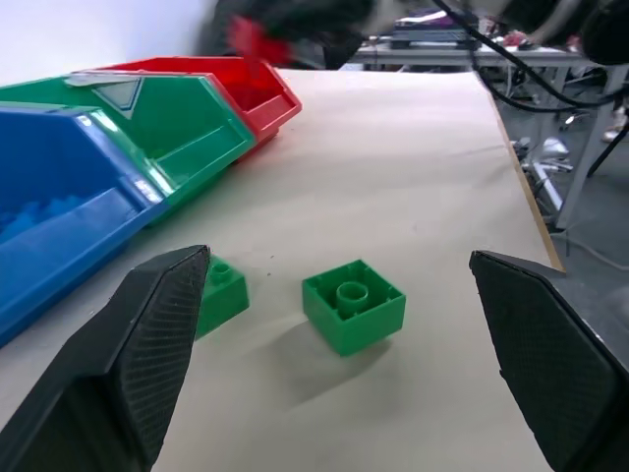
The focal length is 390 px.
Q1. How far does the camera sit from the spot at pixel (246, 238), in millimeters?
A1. 239 mm

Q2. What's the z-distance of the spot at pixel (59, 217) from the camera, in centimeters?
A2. 16.7 cm

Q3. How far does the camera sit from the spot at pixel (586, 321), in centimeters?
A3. 6.2 cm

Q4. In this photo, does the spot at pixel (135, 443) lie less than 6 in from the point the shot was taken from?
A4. yes

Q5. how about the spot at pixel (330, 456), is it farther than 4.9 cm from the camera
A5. yes

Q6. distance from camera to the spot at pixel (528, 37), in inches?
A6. 12.6 in

